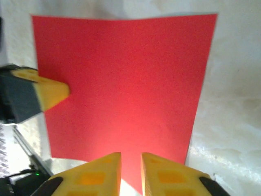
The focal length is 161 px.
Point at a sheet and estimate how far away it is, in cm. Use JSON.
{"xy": [122, 78], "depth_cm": 17.9}
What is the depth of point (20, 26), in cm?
39.2
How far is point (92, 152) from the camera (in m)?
0.23
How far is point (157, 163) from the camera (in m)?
0.08
